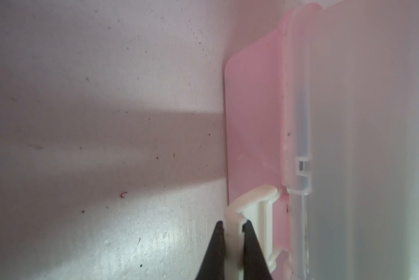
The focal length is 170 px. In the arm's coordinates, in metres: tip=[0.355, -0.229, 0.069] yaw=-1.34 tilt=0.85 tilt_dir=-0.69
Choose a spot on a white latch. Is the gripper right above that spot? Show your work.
White latch: pixel (251, 205)
Where the gripper would land: (181, 204)
Gap right in the picture ≈ 0.009 m
Gap up in the picture ≈ 0.015 m
Picture right, in the arm's axes = (cos(yaw), sin(yaw)) = (cos(-1.34), sin(-1.34)) = (0.229, -0.973)
Picture up, in the arm's axes = (-sin(yaw), cos(yaw)) = (0.973, 0.229)
Move = gap right × picture right + gap up × picture up = 0.009 × (0.229, -0.973) + 0.015 × (0.973, 0.229) = (0.017, -0.005) m
Goal = tip + move = (0.355, -0.229) + (0.017, -0.005) = (0.372, -0.234) m
Length of the move = √(0.017² + (-0.005)²) = 0.018 m
Lined up (within 0.02 m)? 0.018 < 0.02, so yes
